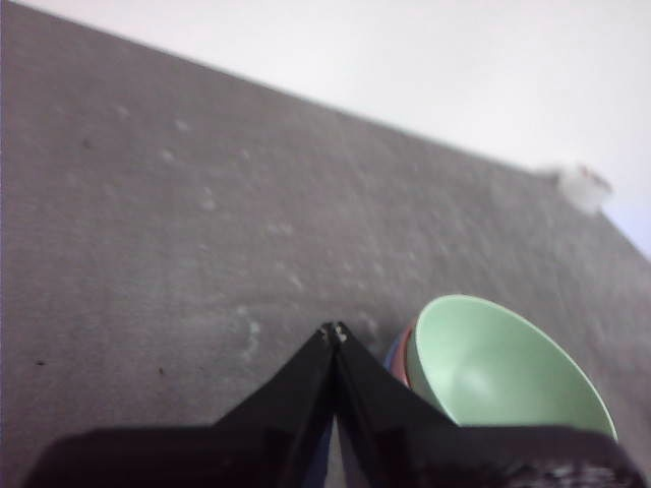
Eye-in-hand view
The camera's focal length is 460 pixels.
Question: how to center the jaws on the green bowl at 480,361? left or right, up or down, how much
[millimeters]
Answer: right by 126, then down by 161

Question: would 400mm of forward travel leave the gripper short of the green bowl at 480,361
Yes or no?
Answer: no

